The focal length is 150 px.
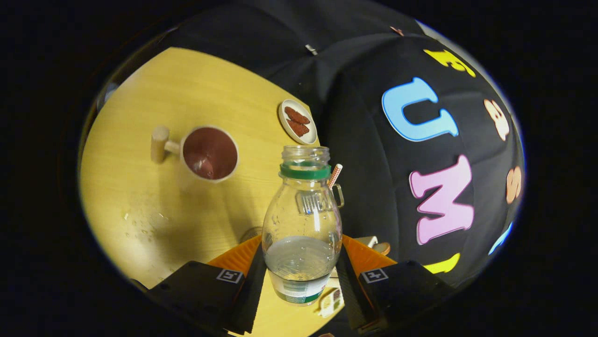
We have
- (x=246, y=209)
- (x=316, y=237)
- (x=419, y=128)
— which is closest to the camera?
(x=316, y=237)

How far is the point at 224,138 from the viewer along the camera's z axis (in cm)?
18.6

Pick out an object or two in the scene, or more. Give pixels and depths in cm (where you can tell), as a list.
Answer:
- bottle (302, 229): 9.1 cm
- yellow wooden table (140, 205)
- checked straw (334, 175)
- small oval dish (297, 122): 54.4 cm
- cup (210, 153)

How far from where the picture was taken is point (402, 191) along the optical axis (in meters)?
0.481

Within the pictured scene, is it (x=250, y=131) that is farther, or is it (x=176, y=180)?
(x=250, y=131)

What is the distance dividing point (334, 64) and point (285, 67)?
0.976 ft

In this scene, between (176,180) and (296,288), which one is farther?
(176,180)

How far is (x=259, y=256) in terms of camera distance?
0.315 feet

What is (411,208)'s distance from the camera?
45.2 cm

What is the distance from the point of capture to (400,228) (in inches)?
18.55

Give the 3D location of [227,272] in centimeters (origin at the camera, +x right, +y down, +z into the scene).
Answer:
(-4.4, 6.4, 6.2)

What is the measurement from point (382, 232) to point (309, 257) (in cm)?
56.5

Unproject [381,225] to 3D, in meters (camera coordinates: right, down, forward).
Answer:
(0.312, 0.231, 0.518)

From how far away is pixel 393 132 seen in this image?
501 mm

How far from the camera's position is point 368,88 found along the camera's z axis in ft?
1.805

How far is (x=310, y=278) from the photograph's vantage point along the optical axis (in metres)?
0.091

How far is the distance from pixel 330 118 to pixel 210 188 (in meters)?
0.627

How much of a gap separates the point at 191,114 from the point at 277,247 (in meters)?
0.353
